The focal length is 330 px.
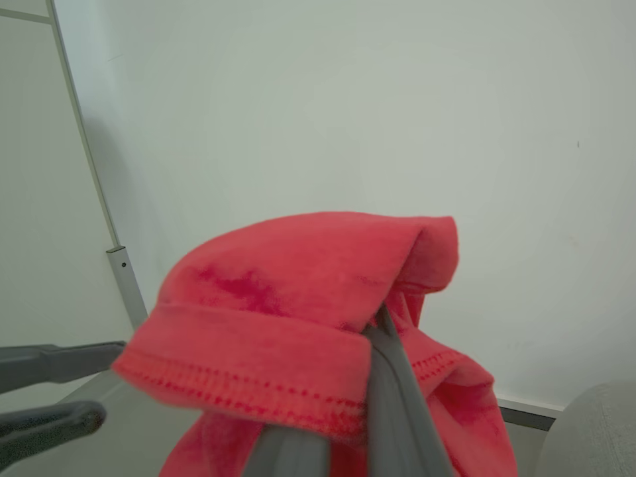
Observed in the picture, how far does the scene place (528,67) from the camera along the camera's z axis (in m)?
0.461

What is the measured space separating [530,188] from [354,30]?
0.407 m

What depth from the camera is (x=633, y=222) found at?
1.432 feet

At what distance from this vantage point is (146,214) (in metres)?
0.935

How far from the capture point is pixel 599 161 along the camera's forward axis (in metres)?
0.442

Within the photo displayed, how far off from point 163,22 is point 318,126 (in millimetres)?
462

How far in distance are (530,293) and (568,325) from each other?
9.0 centimetres

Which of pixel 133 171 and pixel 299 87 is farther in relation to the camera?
pixel 133 171

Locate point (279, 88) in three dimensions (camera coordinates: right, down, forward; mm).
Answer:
(-77, -305, 694)

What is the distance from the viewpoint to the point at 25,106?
2.151 ft

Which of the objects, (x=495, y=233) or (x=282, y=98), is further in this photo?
(x=282, y=98)

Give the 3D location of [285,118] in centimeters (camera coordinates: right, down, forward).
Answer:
(-6.7, -24.9, 70.8)

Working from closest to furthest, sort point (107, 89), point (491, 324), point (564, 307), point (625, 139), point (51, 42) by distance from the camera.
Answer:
point (625, 139)
point (564, 307)
point (491, 324)
point (51, 42)
point (107, 89)

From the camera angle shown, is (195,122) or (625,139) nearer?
(625,139)

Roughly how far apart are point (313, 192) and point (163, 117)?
0.465 meters

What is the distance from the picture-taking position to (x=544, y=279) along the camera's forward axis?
527 mm

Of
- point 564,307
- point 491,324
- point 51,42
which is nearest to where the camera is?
point 564,307

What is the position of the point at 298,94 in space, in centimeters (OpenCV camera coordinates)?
(-3.8, -28.7, 67.6)

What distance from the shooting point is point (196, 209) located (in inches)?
36.84

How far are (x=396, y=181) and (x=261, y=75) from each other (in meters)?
0.359

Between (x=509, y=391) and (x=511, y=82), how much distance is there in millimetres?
594

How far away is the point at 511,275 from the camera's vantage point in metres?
0.554

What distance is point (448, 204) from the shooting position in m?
0.580
